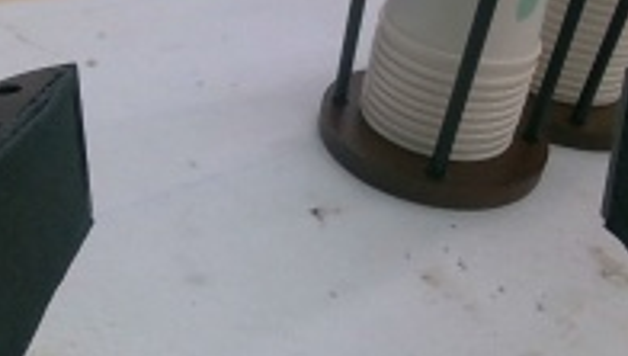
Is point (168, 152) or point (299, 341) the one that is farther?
point (168, 152)

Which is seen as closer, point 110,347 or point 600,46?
point 110,347

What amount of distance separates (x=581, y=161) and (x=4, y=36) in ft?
0.989

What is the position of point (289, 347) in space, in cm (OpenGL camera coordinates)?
(-0.8, -5.1, -21.9)

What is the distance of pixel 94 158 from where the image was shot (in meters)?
0.281

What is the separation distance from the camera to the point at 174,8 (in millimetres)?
425

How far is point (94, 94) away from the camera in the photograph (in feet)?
1.058

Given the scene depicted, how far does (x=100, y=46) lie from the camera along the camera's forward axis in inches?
14.36

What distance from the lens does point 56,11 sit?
1.286ft

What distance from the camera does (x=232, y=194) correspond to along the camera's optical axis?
277 mm

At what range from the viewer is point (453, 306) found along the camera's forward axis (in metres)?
0.246

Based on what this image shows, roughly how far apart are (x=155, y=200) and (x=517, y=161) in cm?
15.7

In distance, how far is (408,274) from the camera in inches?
10.05

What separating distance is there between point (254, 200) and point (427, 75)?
0.086 meters

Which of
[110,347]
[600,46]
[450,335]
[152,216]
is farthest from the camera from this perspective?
[600,46]

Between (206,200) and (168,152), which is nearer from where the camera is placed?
(206,200)

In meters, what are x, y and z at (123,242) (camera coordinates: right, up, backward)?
(-0.067, -0.022, -0.244)

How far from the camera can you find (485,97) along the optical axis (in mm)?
284

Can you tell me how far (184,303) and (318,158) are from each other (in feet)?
0.344

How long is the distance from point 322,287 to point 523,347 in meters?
0.068

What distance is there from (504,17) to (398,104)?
0.183 ft

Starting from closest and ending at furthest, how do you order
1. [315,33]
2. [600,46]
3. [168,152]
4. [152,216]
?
[152,216], [168,152], [600,46], [315,33]

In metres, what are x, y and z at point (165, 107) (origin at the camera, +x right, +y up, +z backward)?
(-0.071, 0.034, -0.324)
